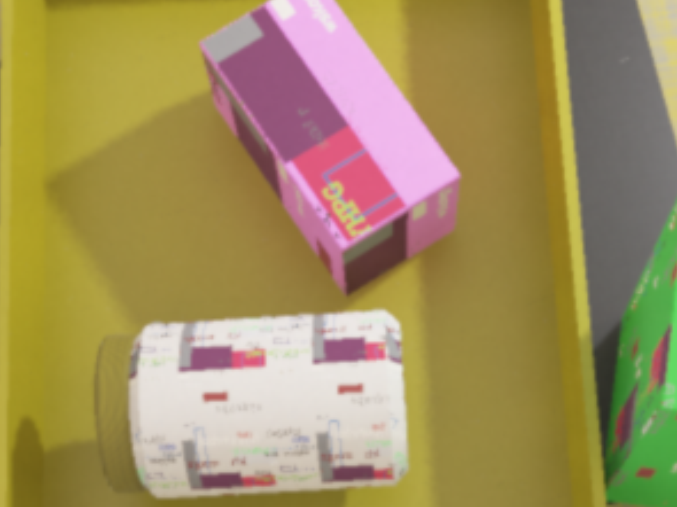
<question>Give me the range from the camera to the point at [437, 473]. Roughly is fine. Use a full sentence.</question>
<answer>Measured from the camera, the point at [437, 473] is 29 inches away.</answer>
<question>Say the depth of the point at [97, 372]. Roughly is fine. Use a full sentence.</question>
<answer>The estimated depth of the point at [97, 372] from the camera is 26 inches.</answer>
<question>Estimate the distance that separates the jar near [253, 404] and the point at [437, 473]. Roughly is fine. Use a full sentence.</question>
<answer>Going straight from the jar near [253, 404] to the point at [437, 473] covers 5 inches.</answer>
<question>Distance of the jar near [253, 404] from the lens? Roughly is fine. Use a full sentence.</question>
<answer>Relative to the camera, the jar near [253, 404] sits at a depth of 26 inches.</answer>
